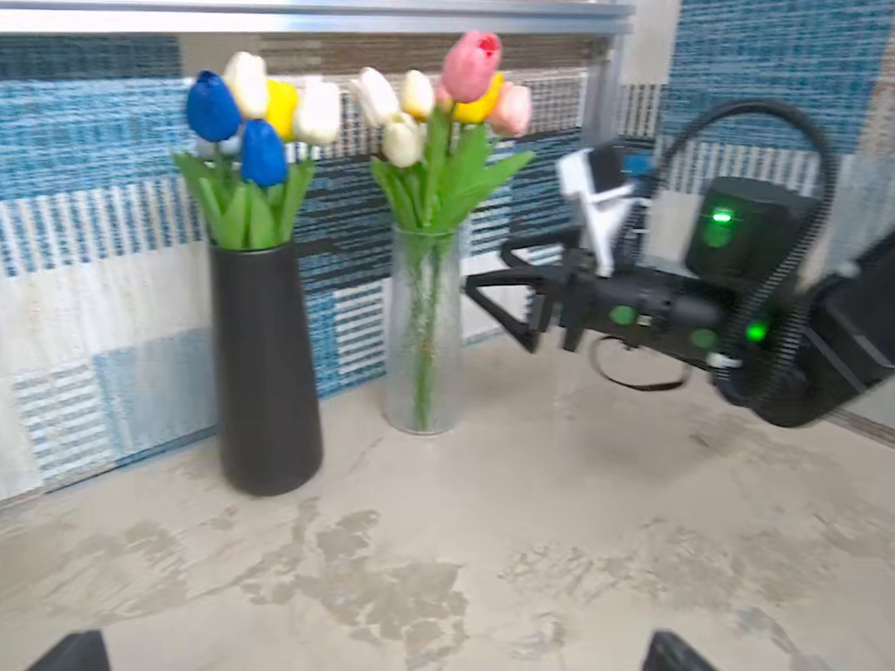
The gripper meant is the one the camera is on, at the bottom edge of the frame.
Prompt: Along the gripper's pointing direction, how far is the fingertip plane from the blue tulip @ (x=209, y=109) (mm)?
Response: 332 mm or so.

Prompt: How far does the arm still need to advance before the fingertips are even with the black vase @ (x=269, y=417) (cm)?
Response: 34.3 cm in the pointing direction.

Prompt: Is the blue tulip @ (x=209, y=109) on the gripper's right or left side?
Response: Should be left.

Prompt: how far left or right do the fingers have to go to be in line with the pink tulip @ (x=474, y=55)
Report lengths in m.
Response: I'd say 0.078 m right.

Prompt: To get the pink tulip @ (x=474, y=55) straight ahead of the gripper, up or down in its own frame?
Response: For pointing at the pink tulip @ (x=474, y=55), the required vertical shift in the tool frame is up.

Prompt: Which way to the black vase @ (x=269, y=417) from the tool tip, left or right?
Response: Looks like left.

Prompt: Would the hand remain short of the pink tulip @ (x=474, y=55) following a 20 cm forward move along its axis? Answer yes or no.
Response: yes

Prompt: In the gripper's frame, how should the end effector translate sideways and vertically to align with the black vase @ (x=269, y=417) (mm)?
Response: It's 80 mm left and 181 mm down in the gripper's frame.

